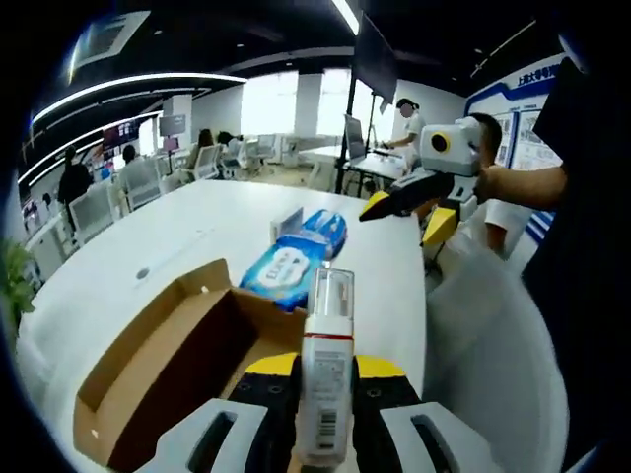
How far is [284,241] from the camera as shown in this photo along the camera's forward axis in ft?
1.408

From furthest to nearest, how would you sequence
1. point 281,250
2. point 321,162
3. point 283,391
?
point 321,162 > point 281,250 > point 283,391

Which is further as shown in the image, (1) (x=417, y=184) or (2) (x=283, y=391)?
(1) (x=417, y=184)

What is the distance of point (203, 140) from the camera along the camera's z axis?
2108 millimetres

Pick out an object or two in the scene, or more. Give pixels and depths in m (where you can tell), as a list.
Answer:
- pump bottle (325, 379): 0.092 m
- open box (168, 366): 0.145 m
- blue wall sign (530, 80)

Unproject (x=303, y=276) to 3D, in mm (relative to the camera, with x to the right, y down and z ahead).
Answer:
(-40, 31, 358)

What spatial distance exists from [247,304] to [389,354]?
0.213 m

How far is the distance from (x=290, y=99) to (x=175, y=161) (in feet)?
9.109

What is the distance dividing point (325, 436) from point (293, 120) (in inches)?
196.59

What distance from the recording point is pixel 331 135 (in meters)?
3.881

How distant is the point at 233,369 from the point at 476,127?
439mm

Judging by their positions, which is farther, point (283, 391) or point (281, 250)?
point (281, 250)

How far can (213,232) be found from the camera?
0.523 meters

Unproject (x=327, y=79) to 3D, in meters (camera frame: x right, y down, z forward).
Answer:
(0.032, -3.772, 3.202)

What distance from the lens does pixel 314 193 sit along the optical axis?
84.3cm

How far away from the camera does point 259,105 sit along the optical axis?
377.6 centimetres

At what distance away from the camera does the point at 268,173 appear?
3.949 metres

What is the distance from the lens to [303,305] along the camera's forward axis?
1.088ft
